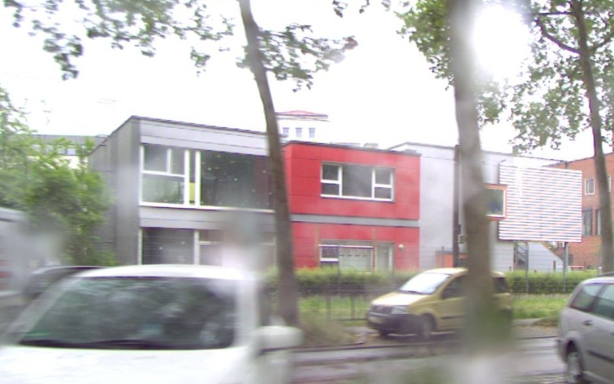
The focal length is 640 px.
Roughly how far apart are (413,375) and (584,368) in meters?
2.21

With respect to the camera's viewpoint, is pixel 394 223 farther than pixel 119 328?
Yes

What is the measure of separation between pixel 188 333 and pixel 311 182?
24645mm

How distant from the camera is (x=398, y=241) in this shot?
31618 millimetres

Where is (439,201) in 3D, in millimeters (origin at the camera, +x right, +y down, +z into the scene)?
(6895, 470, 33360)

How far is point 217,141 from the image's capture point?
30.4 meters

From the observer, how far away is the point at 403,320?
13.1 m

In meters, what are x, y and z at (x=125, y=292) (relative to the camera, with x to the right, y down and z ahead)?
(-1.30, 0.70, 4.64)

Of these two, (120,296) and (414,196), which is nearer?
(120,296)

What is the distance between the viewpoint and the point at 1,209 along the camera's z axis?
19256 mm

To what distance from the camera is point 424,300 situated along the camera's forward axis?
13.4 metres

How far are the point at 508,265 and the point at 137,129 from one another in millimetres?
20442

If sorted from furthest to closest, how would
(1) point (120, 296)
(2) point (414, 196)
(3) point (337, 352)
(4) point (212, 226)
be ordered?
(2) point (414, 196) → (4) point (212, 226) → (3) point (337, 352) → (1) point (120, 296)

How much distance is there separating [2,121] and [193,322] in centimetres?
3169

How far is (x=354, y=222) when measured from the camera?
30816 mm

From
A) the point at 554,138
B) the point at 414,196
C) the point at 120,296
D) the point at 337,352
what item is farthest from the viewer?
the point at 414,196

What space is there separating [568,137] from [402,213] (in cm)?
1022

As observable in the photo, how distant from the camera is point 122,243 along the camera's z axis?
1133 inches

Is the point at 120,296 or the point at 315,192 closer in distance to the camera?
the point at 120,296

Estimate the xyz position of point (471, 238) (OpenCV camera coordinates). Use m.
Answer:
(1.49, 0.40, 5.74)

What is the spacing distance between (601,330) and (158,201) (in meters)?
24.1

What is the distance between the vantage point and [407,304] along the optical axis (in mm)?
13372

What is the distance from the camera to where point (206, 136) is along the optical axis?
30.2 m
